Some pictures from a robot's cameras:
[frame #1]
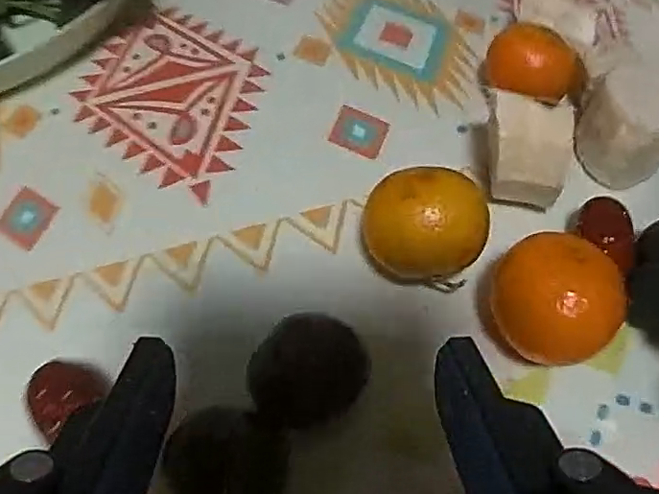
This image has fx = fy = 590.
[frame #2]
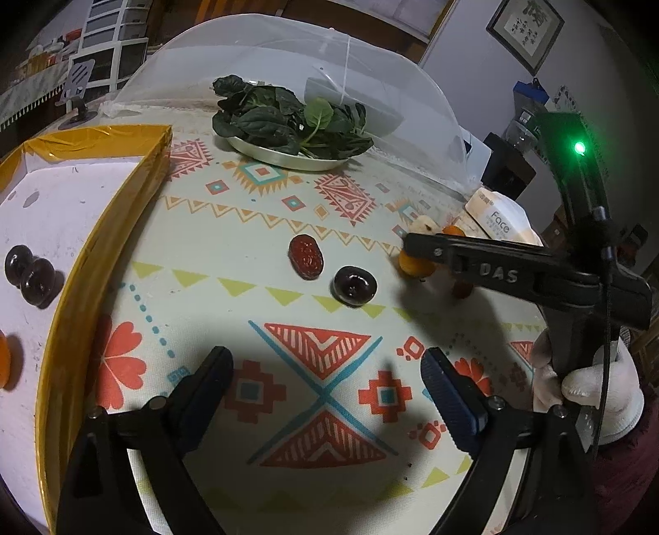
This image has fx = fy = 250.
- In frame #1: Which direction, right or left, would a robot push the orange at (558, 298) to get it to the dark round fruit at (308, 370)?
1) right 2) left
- 2) left
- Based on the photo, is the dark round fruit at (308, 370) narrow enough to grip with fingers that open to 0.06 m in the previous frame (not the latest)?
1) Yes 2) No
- 1) Yes
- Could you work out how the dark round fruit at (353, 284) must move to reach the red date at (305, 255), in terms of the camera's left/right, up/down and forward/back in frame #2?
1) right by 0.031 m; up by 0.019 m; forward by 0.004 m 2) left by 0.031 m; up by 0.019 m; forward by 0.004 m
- 2) left by 0.031 m; up by 0.019 m; forward by 0.004 m
